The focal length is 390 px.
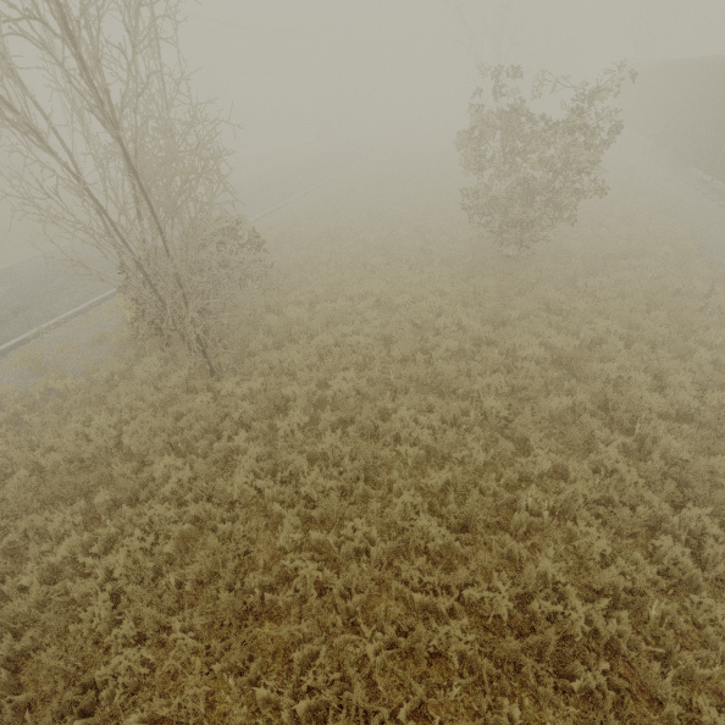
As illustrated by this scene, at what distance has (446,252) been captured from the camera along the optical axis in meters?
14.5

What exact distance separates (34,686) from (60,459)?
380 cm

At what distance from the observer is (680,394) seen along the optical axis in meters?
7.67

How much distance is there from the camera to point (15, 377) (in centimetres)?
976

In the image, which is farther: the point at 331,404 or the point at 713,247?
the point at 713,247

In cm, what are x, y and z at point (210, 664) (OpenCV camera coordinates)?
(-187, 370, 483)

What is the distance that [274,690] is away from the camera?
15.1 feet

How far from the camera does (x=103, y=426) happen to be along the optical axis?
767 centimetres

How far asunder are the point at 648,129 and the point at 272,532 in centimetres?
3113

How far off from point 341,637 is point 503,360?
21.4 feet

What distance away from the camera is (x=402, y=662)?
4.76 metres

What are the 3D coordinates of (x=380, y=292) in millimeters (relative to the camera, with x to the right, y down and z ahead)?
(544, -2221, 12285)

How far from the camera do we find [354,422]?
26.4 feet

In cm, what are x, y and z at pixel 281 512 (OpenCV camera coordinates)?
(-130, 238, 624)

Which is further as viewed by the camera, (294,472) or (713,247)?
(713,247)

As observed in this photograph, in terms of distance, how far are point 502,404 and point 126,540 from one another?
6.38 meters

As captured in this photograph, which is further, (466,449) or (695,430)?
(695,430)

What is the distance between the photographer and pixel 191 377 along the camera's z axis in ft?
30.7

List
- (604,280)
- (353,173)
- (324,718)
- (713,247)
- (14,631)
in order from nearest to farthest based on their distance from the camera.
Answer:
(324,718), (14,631), (604,280), (713,247), (353,173)

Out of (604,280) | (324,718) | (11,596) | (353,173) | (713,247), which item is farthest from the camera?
(353,173)

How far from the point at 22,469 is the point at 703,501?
11.4 metres

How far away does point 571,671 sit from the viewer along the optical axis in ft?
14.8

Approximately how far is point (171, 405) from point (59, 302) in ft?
25.4
